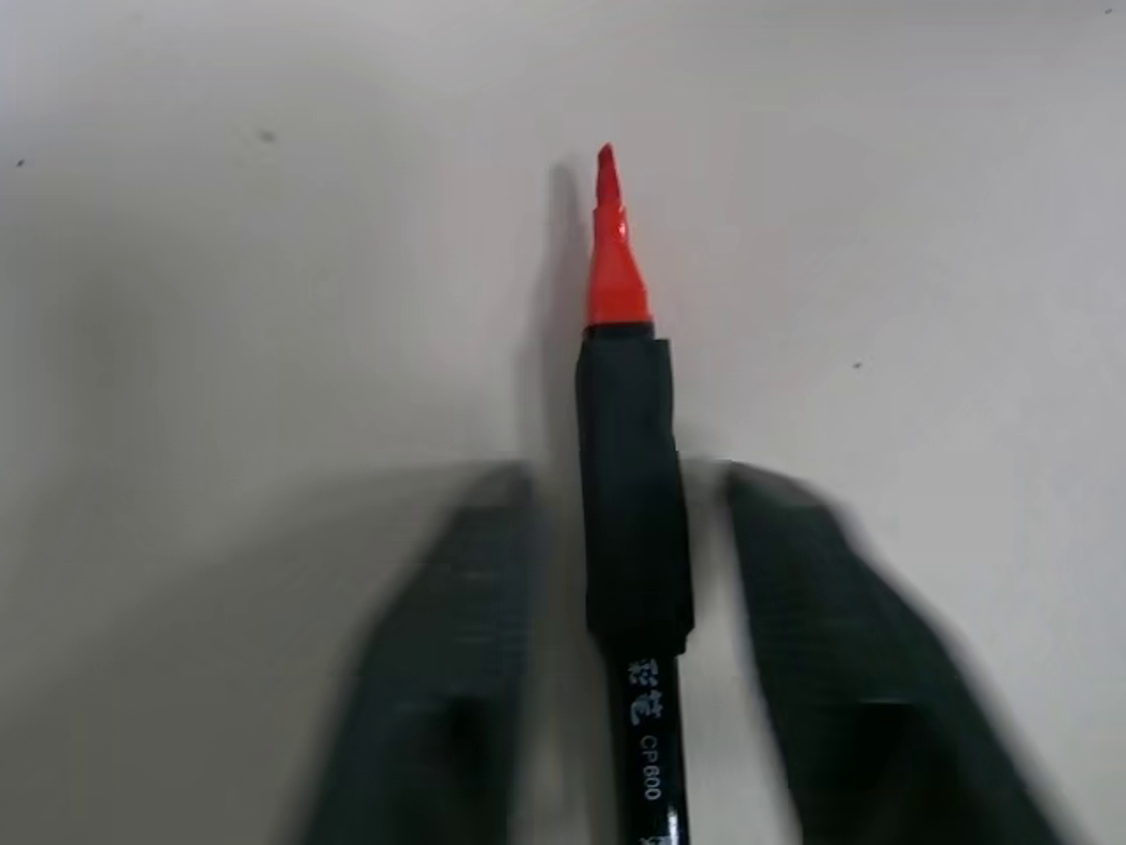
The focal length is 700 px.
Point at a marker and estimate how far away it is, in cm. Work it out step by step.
Position in the image: (639, 580)
Opposite edges: (583, 497), (683, 493)
Size in the image = √((683 - 583)² + (497 - 493)²) = 100 px
Real size ≈ 1.4 cm
Distance from the camera = focal length · real size / size in the image = 700 · 1.4 / 100 = 9.8 cm
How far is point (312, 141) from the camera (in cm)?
11.3
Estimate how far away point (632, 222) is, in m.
0.115
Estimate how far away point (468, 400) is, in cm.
10.8
